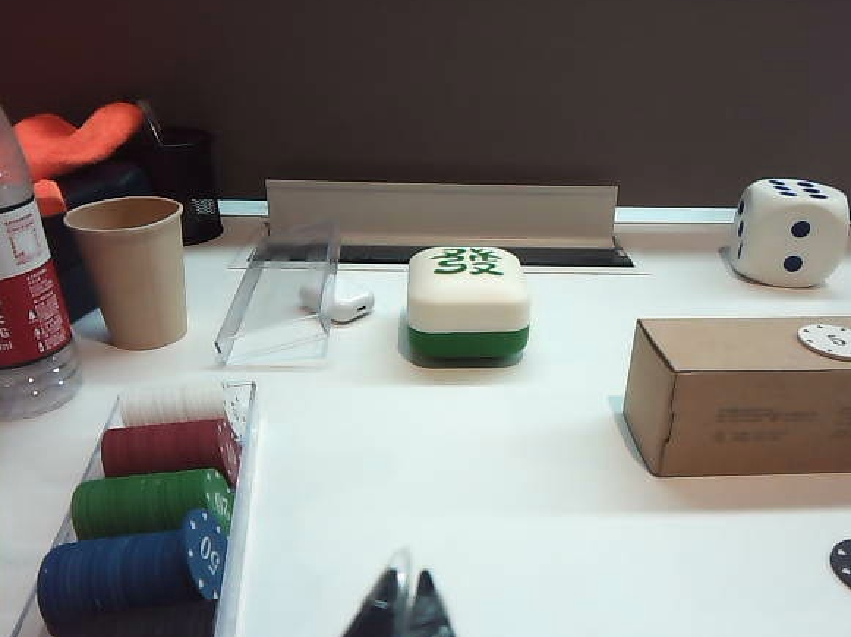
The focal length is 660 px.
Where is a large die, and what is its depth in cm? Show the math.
Position in the image: (790, 220)
Edges: (781, 286), (798, 179)
Size in pixels = sqrt((798 - 781)**2 + (286 - 179)**2) = 108 px
Actual size ~ 10.4 cm
Distance = focal length * actual size / size in pixels = 660 * 10.4 / 108 = 63.6 cm
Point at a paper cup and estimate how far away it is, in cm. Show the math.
Position in the image: (129, 242)
Edges: (122, 199), (130, 349)
Size in pixels = sqrt((130 - 122)**2 + (349 - 199)**2) = 150 px
Actual size ~ 10.9 cm
Distance = focal length * actual size / size in pixels = 660 * 10.9 / 150 = 48.0 cm
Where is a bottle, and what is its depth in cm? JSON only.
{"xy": [35, 374], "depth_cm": 39.3}
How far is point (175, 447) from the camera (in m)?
0.320
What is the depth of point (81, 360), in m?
0.465
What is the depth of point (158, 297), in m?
0.469
